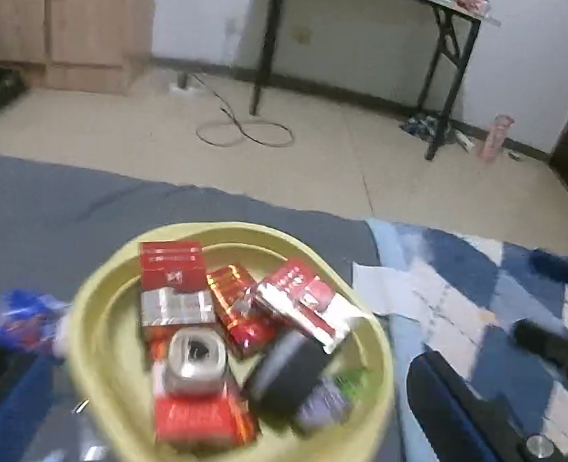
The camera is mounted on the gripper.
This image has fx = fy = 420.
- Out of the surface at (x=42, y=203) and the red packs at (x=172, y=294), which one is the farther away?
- The surface at (x=42, y=203)
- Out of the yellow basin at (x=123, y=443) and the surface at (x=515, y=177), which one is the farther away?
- The surface at (x=515, y=177)
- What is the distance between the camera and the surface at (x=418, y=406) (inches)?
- 4.0 inches
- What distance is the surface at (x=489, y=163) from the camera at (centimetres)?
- 221.9 centimetres
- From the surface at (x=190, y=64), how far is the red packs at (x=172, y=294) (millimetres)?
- 2046 millimetres
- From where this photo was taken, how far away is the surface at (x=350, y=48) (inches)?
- 82.9 inches
